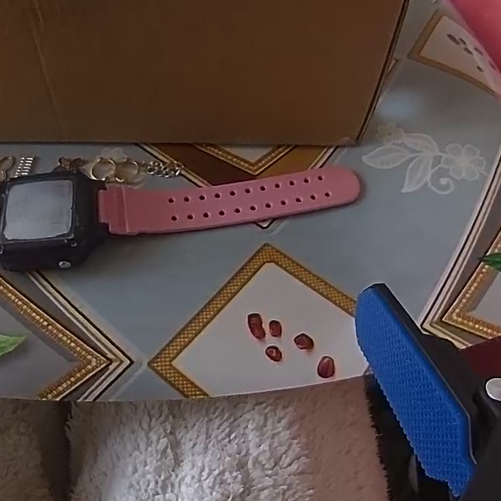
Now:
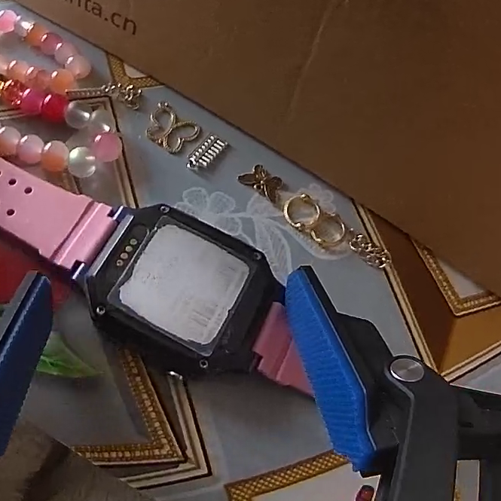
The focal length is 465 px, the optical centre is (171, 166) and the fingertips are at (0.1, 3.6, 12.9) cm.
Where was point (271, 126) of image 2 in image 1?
[54, 123]
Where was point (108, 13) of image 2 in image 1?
out of view
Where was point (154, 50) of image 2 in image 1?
out of view
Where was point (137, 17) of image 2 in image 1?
out of view
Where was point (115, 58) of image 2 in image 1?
out of view
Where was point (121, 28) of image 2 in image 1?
out of view
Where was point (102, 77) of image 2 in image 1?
out of view
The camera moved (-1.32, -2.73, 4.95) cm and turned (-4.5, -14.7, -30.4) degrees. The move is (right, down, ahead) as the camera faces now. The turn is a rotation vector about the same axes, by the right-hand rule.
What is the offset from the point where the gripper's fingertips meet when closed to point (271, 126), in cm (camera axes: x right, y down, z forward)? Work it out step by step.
In image 1: (54, 123)
Lens distortion: small
Without the rotation = (54, 123) rotated by (4.5, 14.7, 30.4) degrees = (216, 66)
Shift in y = 66 - 126 = -60 px
Pixels from centre = 66 - 166 = -100 px
Depth = (focal length * move down - pixels from centre * move ahead) / shift = (465 * (-2.73) - (-100) * 4.95) / (-60) = (-1269.45 - (-495)) / (-60) = -774.45 / (-60) = 12.9 cm
Right of the camera = (x - centre x) * depth / focal length = (271 - 171) * 12.9 / 465 = 2.8 cm
Down from the camera = (y - centre y) * depth / focal length = (126 - 166) * 12.9 / 465 = -1.1 cm
From the fingertips = (right, down, depth) - fingertips = (2.8, -1.1, 12.9) - (0.1, 3.6, 12.9) = (2.7, -4.7, 0.0) cm
Is that point where the fingertips would close? no
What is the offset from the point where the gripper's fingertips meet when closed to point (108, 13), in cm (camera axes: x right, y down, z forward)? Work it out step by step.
In image 1: out of view, so can't triangulate
Depth ≈ 14.7 cm
Right of the camera ≈ -2.1 cm
Down from the camera ≈ -5.1 cm
From the fingertips = (right, down, depth) - fingertips = (-2.1, -5.1, 14.7) - (0.1, 3.6, 12.9) = (-2.2, -8.7, 1.8) cm
Is that point where the fingertips would close? no
